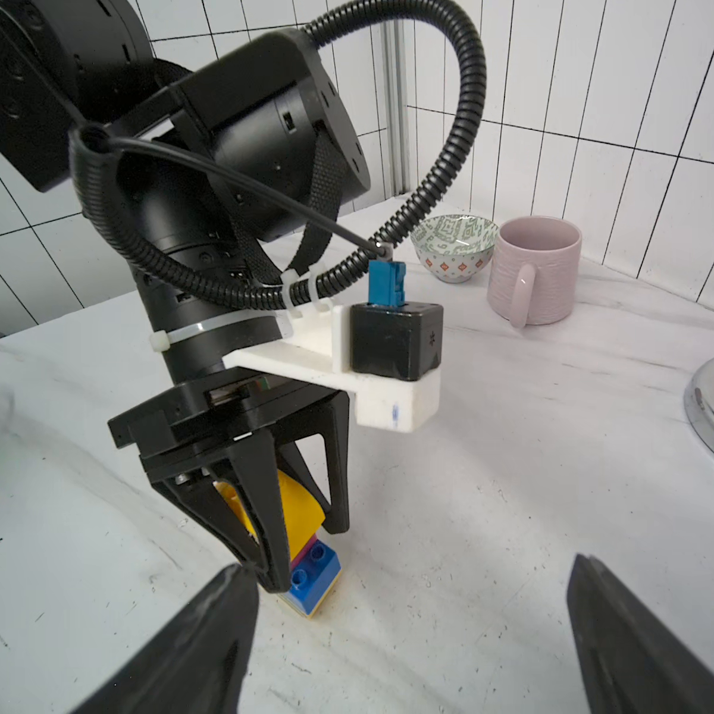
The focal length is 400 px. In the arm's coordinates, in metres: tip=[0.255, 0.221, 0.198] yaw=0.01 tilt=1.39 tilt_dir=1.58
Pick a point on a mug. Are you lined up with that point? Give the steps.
Mug: pixel (534, 271)
Spot straight below the gripper: below the picture
Offset right in the picture: about 0.120 m
Offset up in the picture: about 0.322 m
Picture right, in the arm's axes = (cos(yaw), sin(yaw)) = (cos(0.01), sin(0.01)) = (1.000, 0.010)
Picture up, in the arm's axes = (-sin(yaw), cos(yaw)) = (-0.010, 1.000)
Move = offset right * picture right + offset up * picture up = 0.120 * (1.000, 0.010) + 0.322 * (-0.010, 1.000) = (0.117, 0.323) m
Target = tip + move = (0.255, 0.221) + (0.117, 0.323) = (0.372, 0.544) m
Distance to move = sqrt(0.117^2 + 0.323^2) = 0.344 m
Lined up (within 0.02 m)? 0.344 >= 0.02, so no
